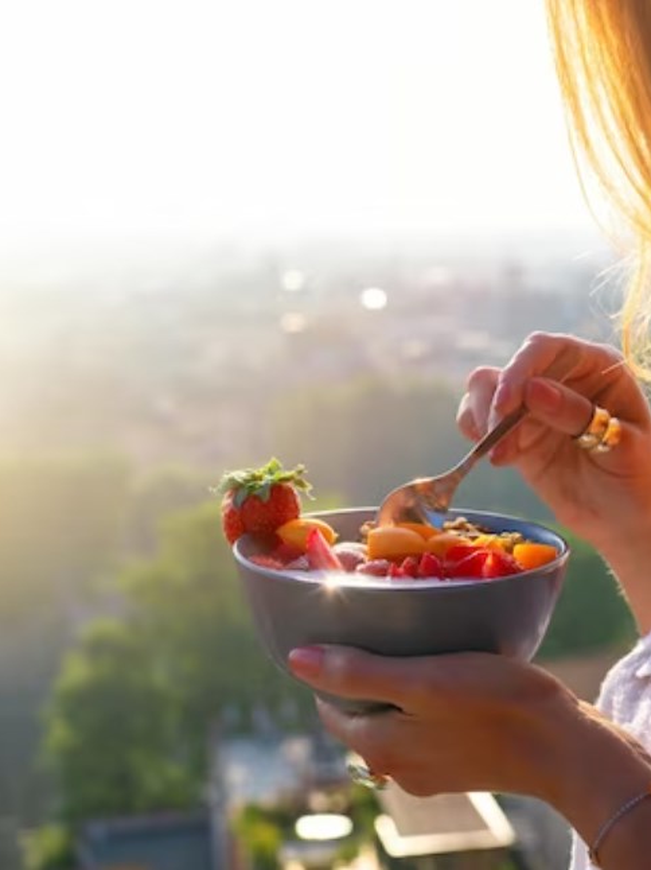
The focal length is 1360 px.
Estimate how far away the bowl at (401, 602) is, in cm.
67.0
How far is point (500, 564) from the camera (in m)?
0.692
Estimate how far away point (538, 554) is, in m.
0.716
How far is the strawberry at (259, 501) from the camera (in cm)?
77.1
